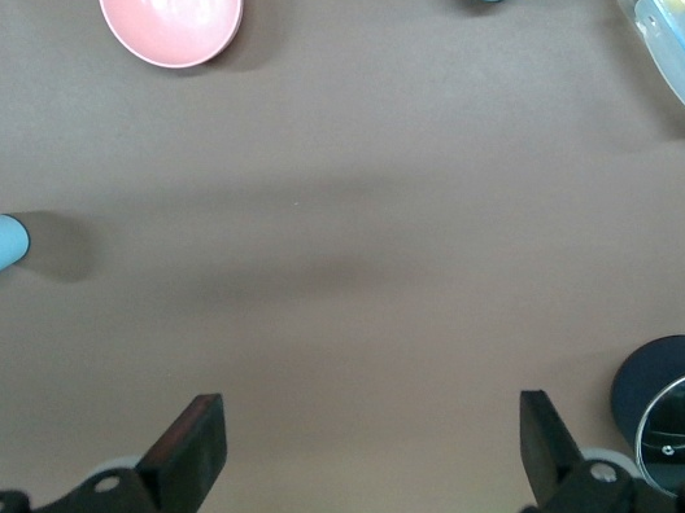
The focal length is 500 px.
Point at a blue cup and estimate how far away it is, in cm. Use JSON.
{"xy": [8, 233], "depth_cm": 53.7}
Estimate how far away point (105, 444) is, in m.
0.624
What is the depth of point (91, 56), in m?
0.528
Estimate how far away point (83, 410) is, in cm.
61.5
